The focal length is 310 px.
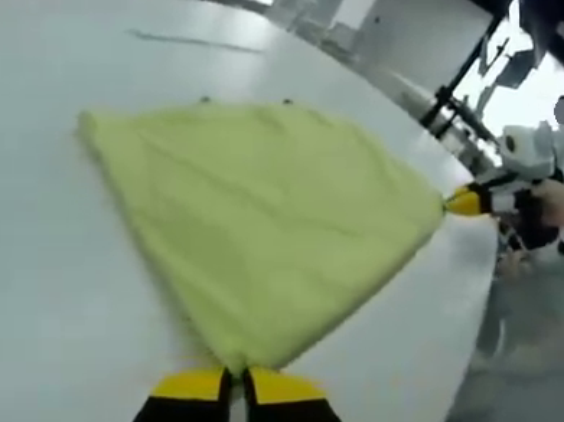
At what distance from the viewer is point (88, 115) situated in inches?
7.34

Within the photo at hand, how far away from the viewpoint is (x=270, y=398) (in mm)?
86

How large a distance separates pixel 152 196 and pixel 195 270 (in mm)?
52

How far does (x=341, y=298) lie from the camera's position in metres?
0.17

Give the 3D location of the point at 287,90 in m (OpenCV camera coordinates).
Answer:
(0.013, -0.181, 0.435)

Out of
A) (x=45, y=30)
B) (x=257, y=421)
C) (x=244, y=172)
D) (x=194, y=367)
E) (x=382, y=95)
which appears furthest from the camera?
(x=382, y=95)

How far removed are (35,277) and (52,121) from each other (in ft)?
0.45

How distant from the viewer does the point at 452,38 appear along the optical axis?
3768 mm

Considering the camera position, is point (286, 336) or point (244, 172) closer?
point (286, 336)

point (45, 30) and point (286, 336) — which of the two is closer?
point (286, 336)

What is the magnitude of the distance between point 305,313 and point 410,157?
1.416 feet

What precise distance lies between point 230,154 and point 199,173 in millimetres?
39

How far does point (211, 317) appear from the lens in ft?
0.42

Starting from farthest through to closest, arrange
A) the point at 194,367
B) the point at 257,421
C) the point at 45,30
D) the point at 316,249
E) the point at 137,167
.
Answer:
the point at 45,30
the point at 316,249
the point at 137,167
the point at 194,367
the point at 257,421

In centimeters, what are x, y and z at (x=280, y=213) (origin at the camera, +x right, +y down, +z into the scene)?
(-0.1, 0.2, 20.3)

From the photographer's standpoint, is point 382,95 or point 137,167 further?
point 382,95

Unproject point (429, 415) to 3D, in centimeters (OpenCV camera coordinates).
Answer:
(10.4, 12.9, 15.2)

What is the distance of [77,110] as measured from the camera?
19.8cm

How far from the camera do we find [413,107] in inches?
83.35

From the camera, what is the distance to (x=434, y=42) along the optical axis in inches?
156.30

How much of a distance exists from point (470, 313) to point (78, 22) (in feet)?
2.24

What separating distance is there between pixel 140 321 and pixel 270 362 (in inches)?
2.44

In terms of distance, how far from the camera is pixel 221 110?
0.918 feet
